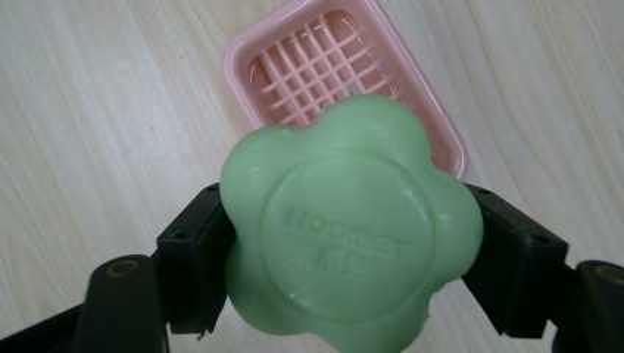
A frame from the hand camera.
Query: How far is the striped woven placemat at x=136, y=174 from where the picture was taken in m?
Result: I don't see the striped woven placemat anywhere in the frame.
Query: is there a green soap here
(yes/no)
Result: yes
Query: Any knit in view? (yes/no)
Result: no
Query: How far does pixel x=130, y=190 sit from pixel x=183, y=138 in m?
Result: 0.044 meters
